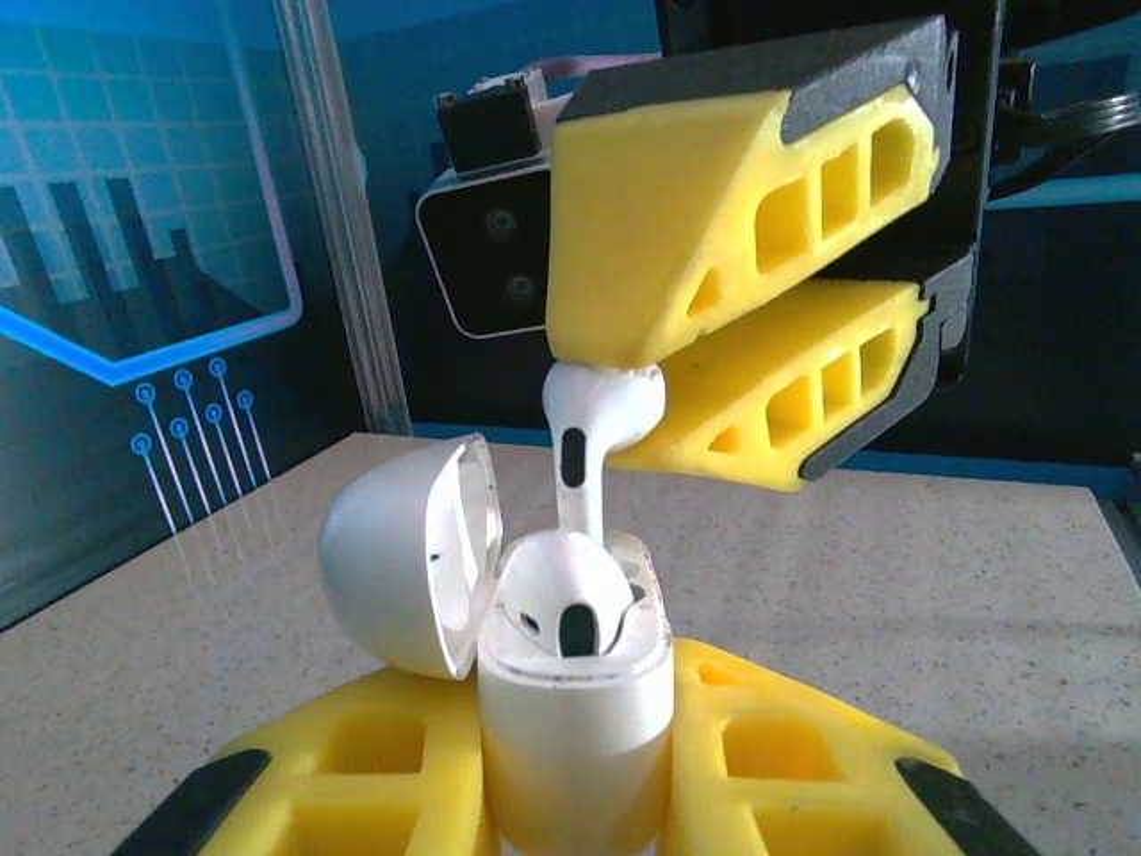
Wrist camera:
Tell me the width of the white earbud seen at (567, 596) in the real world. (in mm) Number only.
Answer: 13
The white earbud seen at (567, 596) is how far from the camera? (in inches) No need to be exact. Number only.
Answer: 3
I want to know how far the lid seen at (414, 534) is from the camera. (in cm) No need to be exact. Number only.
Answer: 7
